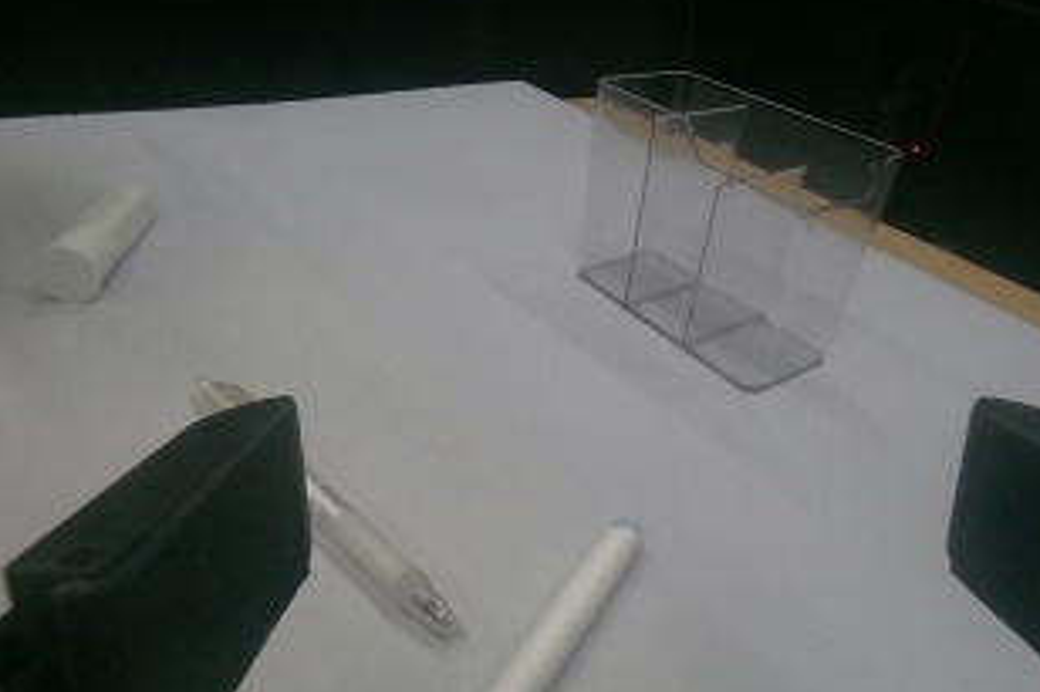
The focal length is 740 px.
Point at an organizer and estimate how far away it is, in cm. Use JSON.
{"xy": [737, 194], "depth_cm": 29.3}
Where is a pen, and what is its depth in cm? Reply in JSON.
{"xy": [339, 521], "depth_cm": 23.5}
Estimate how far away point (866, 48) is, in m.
1.562
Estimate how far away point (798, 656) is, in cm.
21.5
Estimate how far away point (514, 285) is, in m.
0.383
